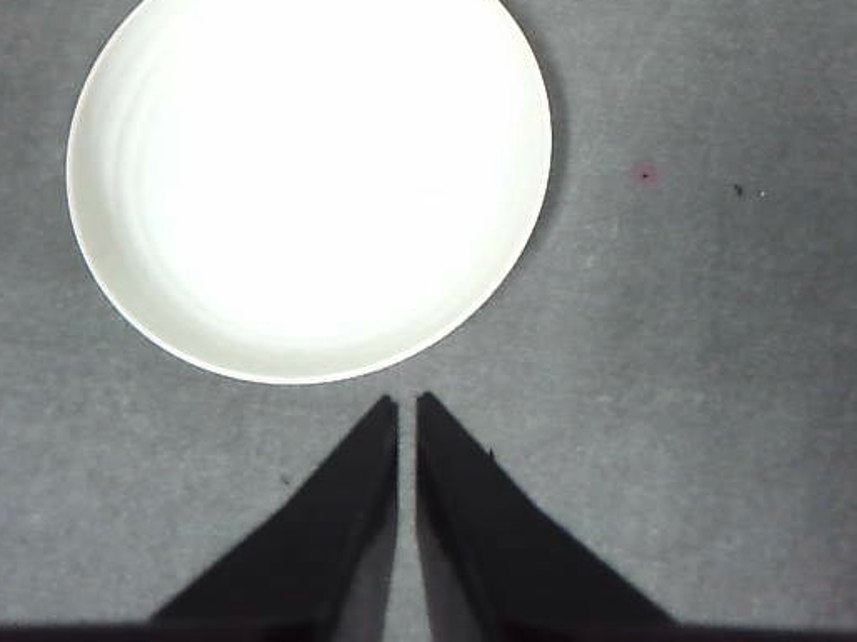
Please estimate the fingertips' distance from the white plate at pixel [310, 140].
22.8 cm
